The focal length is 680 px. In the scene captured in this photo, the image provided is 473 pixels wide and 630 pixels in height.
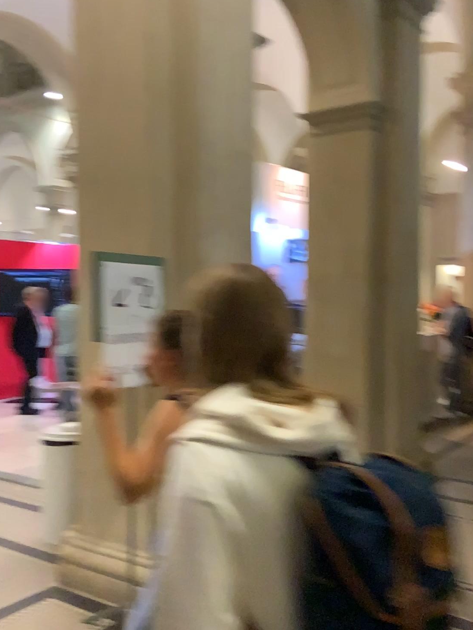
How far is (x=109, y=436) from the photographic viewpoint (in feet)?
6.37

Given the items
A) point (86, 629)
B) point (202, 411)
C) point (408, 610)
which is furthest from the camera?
point (86, 629)

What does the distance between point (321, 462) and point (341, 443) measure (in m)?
0.04

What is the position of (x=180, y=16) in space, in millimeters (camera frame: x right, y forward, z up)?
(-294, 3609, 1568)

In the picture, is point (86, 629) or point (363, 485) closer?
point (363, 485)

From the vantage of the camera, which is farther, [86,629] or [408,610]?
[86,629]

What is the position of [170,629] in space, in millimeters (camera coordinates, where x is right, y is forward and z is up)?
(-97, 1008, -466)

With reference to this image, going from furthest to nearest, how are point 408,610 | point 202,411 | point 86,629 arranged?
point 86,629 > point 202,411 > point 408,610

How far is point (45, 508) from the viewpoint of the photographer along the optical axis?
175 inches

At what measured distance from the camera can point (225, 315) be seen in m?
1.17

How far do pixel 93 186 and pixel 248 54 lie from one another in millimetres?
1185

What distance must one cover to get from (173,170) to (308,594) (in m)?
2.87

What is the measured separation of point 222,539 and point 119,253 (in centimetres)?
243

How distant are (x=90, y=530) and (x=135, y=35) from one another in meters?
2.66

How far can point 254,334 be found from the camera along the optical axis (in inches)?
45.6

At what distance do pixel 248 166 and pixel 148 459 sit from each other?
245cm

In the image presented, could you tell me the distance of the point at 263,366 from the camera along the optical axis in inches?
46.4

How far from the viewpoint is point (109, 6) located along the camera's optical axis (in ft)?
11.9

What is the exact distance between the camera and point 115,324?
123 inches

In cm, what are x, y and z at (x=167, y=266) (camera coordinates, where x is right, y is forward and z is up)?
(-36, 357, 25)

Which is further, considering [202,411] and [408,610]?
[202,411]

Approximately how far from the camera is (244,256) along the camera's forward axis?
389 centimetres

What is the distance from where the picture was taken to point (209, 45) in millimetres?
3670
